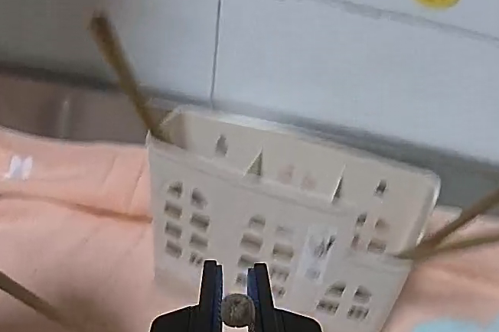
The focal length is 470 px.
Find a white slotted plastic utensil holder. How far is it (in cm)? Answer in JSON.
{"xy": [244, 192], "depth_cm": 29.0}
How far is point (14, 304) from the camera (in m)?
0.34
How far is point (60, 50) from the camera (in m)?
0.46
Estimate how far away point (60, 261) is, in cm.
39.3
